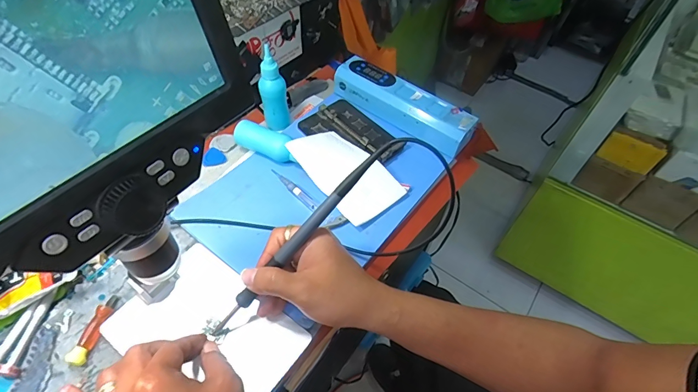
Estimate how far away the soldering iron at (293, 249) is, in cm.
35.6
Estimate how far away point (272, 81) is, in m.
0.49
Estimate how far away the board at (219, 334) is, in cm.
37.4
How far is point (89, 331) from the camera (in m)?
0.37
